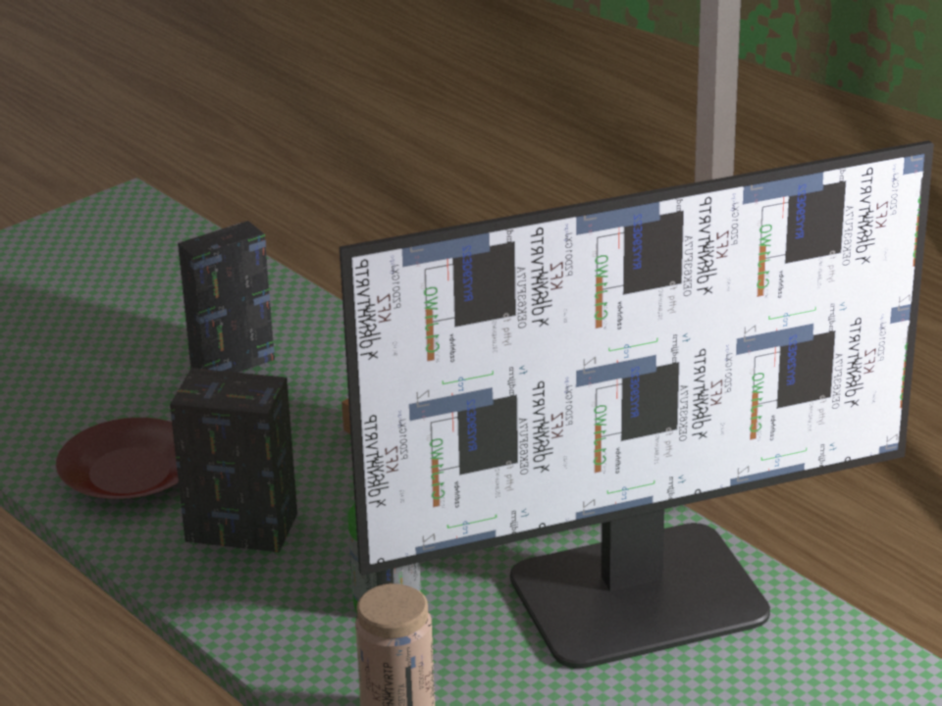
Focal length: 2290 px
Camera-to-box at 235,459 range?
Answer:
7.4 feet
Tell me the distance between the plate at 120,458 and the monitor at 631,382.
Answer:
2.1 feet
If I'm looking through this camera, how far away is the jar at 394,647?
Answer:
6.5 feet
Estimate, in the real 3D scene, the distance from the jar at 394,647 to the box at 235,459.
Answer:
1.1 feet
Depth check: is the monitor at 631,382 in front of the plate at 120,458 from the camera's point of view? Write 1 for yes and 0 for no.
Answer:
1
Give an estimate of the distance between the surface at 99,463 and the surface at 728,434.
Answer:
2.3 feet
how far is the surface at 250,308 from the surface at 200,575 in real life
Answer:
1.3 feet
